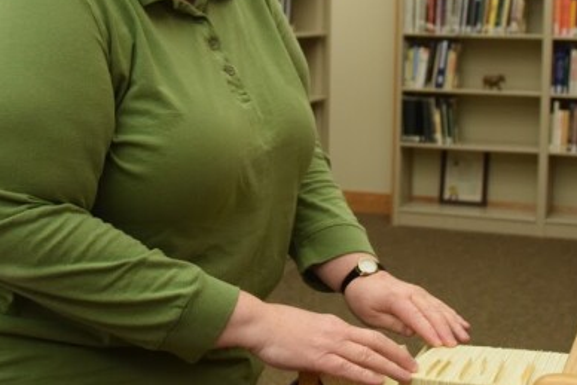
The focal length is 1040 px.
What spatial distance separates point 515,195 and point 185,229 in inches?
199

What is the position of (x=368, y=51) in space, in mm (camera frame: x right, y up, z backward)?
(473, 839, -6137)

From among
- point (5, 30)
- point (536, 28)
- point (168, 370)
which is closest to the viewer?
point (5, 30)

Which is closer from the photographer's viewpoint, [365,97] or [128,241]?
[128,241]

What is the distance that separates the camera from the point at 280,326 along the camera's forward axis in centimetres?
99

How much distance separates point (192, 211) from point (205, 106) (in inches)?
4.2

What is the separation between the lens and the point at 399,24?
564cm

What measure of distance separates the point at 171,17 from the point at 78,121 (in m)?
0.20

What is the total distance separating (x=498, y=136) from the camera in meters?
5.91

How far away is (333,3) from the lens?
6180mm

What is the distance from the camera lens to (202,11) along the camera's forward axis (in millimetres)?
1123

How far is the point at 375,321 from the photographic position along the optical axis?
1210 mm

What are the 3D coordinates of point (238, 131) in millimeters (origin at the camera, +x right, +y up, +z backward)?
(-50, 62, -1062)

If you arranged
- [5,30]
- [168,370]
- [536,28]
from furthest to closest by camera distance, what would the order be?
[536,28]
[168,370]
[5,30]

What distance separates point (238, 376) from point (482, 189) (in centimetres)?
491

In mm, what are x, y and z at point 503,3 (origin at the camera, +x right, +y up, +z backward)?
(1166, 1023, -5554)

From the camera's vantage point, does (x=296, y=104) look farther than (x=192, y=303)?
Yes

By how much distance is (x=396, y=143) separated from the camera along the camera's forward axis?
5766mm

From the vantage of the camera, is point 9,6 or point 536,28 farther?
point 536,28

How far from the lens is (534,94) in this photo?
549 cm

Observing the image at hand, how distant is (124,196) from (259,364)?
304 millimetres

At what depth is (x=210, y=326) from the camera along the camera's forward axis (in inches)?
38.4

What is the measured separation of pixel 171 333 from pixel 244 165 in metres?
0.19
